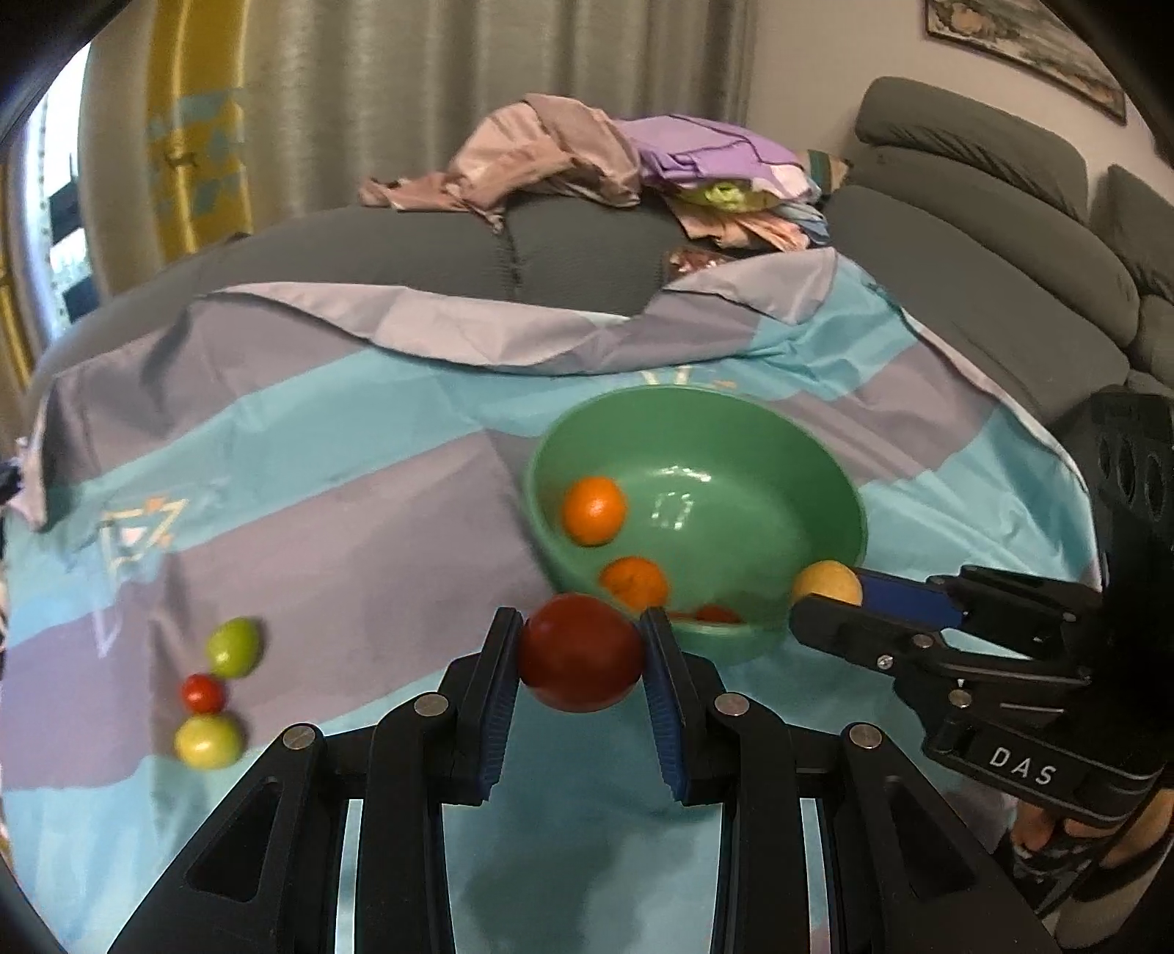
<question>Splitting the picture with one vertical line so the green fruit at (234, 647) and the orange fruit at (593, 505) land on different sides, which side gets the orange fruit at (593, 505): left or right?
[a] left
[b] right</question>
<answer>b</answer>
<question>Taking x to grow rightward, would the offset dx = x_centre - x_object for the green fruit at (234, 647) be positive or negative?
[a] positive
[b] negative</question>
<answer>a</answer>
